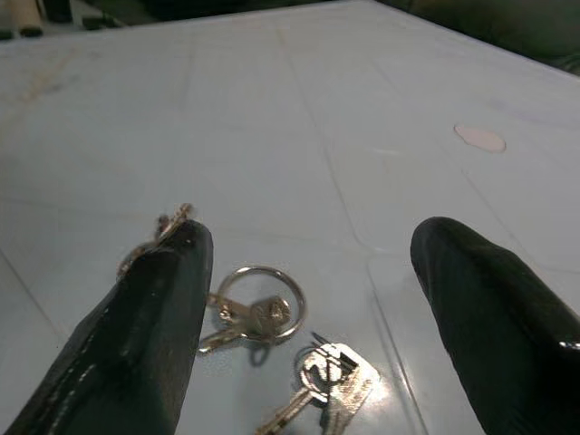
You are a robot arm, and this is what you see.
### Could you figure out which of the surface at <261, 334> and the surface at <534, 225> is farther away?
surface at <534, 225>

### Could you figure out which of the surface at <437, 229> and the surface at <59, 165> is farther away?
surface at <59, 165>

### Could you figure out which of the surface at <227, 215> and the surface at <363, 413> is farther away?
surface at <227, 215>

